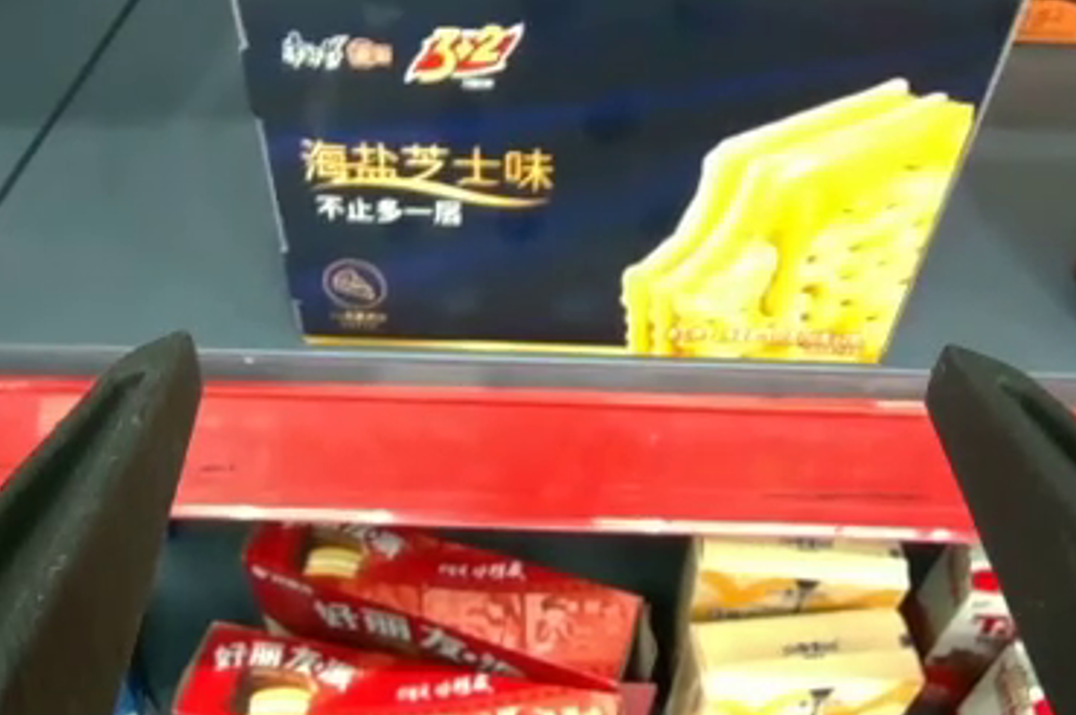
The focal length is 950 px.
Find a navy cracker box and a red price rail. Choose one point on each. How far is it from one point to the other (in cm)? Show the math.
Navy cracker box: at (615, 120), depth ≈ 20.2 cm
Red price rail: at (123, 254), depth ≈ 28.3 cm
Offset across the image ≈ 13.8 cm
Depth offset = 28.3 − 20.2 = 8.1 cm
Total distance = √(offset across the image² + depth offset²) = √(13.8² + 8.1²) = 16.0 cm
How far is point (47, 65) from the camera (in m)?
0.361
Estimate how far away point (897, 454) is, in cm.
24.8
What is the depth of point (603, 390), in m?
0.246
